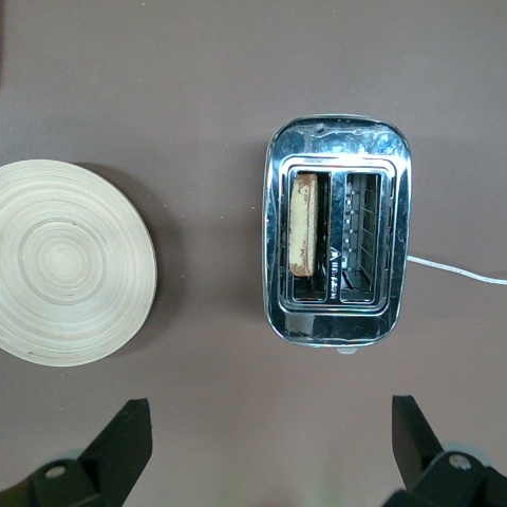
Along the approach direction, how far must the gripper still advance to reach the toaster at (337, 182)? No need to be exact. About 27 cm
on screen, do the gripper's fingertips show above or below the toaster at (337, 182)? Below
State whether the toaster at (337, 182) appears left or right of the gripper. Right
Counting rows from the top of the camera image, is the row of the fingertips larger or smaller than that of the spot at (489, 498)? Smaller
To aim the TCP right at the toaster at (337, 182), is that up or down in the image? Up
